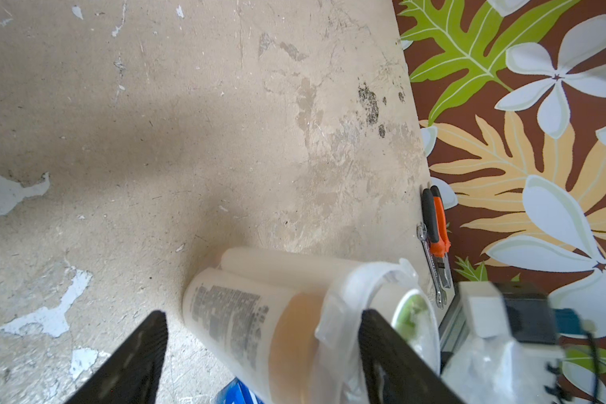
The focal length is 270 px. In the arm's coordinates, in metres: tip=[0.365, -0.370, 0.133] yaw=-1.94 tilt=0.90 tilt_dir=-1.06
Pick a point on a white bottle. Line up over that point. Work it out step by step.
White bottle: pixel (237, 323)
Going straight down, the gripper lands at: (160, 278)
Offset right in the image: about 0.018 m
Offset up in the image: about -0.013 m
Image right, in the arm's axes = (cos(yaw), sin(yaw)) = (cos(-1.94), sin(-1.94)) = (-0.361, -0.933)
Image up, in the arm's axes = (-sin(yaw), cos(yaw)) = (0.933, -0.361)
Move = offset right * image right + offset up * image up = 0.018 * (-0.361, -0.933) + (-0.013) * (0.933, -0.361) = (-0.019, -0.012) m
Goal = tip + move = (0.365, -0.370) + (-0.019, -0.012) = (0.346, -0.382) m
Length of the move = sqrt((-0.019)^2 + (-0.012)^2) = 0.022 m
Already lined up (within 0.02 m)? 0.022 >= 0.02, so no
